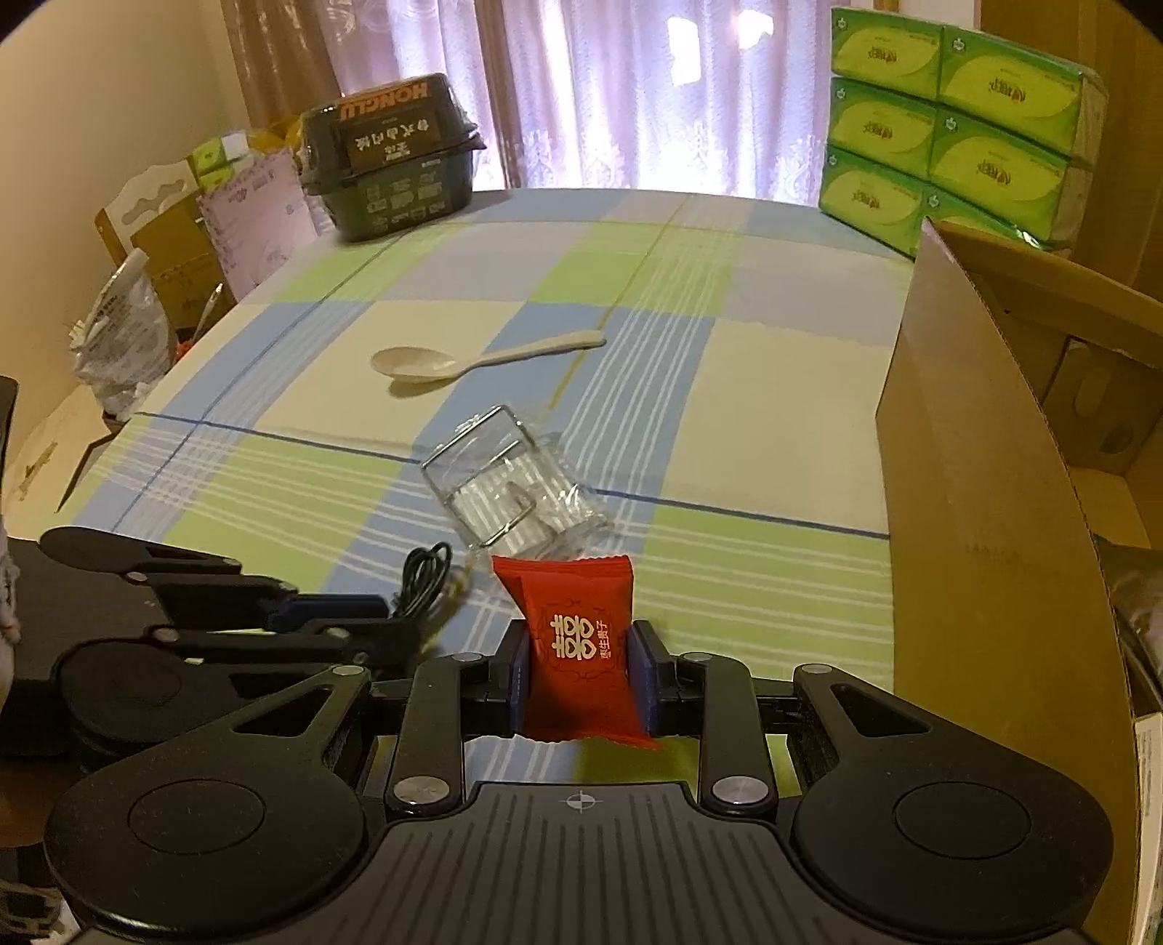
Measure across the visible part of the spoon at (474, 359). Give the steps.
Real span ~ 13.2 cm
Edges: (373, 368), (569, 351)
Span in the image = sqrt((569 - 373)**2 + (368 - 351)**2) = 197 px
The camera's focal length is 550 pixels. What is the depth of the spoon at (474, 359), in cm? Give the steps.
Depth = focal length * real span / span in the image = 550 * 13.2 / 197 = 36.9 cm
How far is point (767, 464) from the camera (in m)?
0.274
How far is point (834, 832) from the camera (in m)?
0.046
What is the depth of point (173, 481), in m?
0.319
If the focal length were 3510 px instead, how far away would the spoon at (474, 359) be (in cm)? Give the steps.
Depth = focal length * real span / span in the image = 3510 * 13.2 / 197 = 235.2 cm
